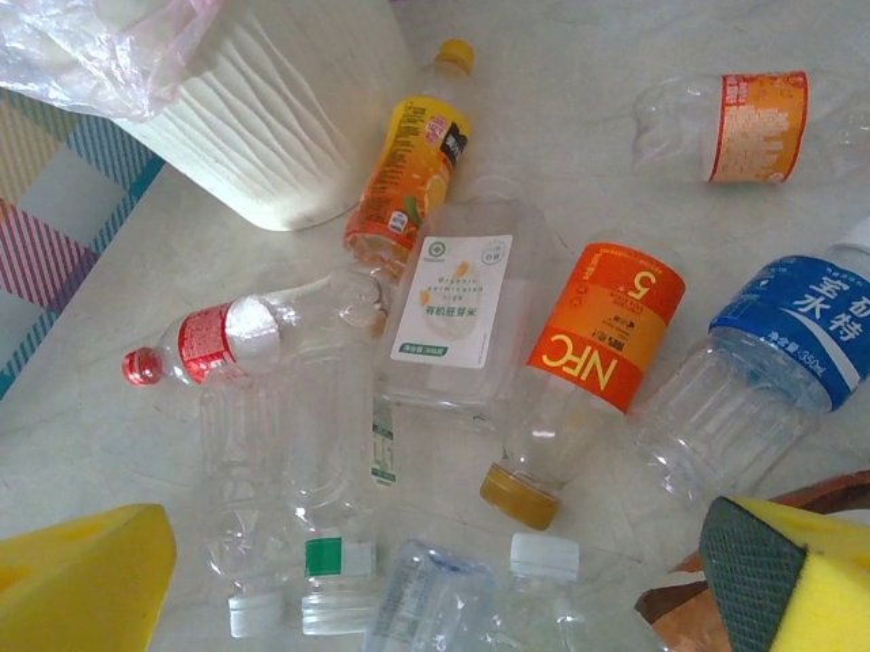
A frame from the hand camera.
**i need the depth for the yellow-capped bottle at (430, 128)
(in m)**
0.384 metres

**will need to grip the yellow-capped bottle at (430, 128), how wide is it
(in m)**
0.054 metres

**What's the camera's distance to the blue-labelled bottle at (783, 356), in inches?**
8.9 inches

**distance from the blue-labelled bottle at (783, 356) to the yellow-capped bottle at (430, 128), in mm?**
268 millimetres

